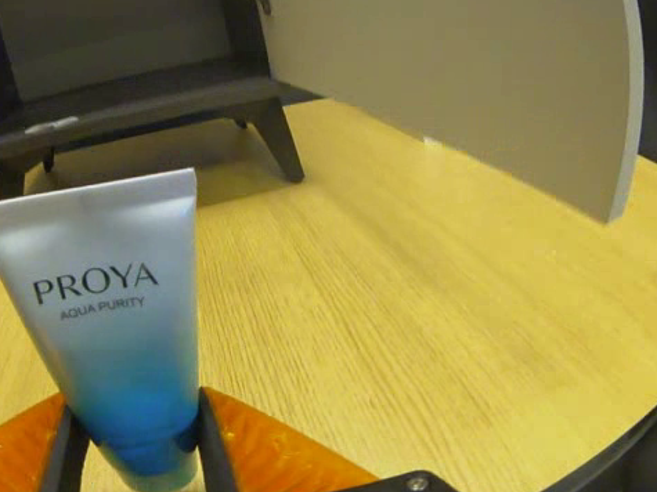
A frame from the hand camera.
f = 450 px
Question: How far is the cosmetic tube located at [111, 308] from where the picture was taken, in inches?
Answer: 3.7 inches

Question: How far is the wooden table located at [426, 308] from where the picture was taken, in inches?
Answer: 12.2 inches

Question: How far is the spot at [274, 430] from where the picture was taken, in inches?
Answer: 4.9 inches

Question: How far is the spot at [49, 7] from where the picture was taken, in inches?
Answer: 18.0 inches

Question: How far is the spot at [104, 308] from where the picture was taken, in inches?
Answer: 3.7 inches

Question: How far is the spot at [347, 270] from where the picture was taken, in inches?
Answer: 14.2 inches

